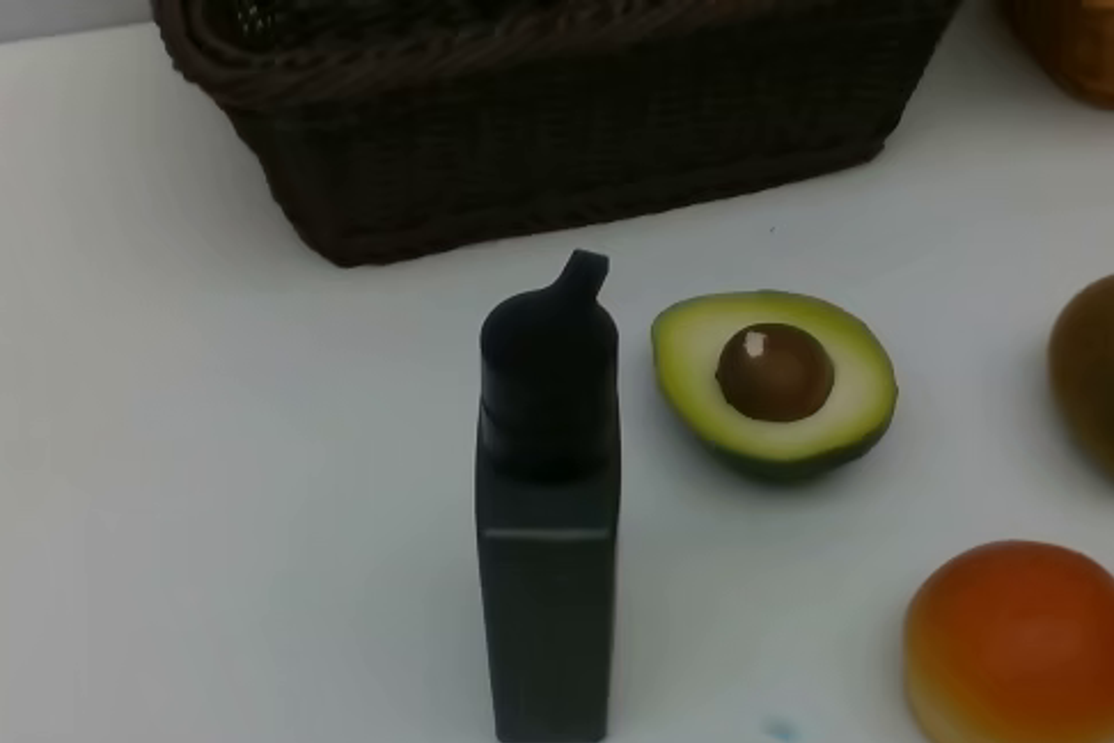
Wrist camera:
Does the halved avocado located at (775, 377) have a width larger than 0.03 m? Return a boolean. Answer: True
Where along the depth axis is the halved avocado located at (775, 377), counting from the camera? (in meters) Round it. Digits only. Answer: 0.46
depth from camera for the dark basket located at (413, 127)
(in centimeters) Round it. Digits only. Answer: 49
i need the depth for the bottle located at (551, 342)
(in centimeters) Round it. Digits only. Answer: 29
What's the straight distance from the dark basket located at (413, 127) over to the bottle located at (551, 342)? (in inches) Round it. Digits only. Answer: 9
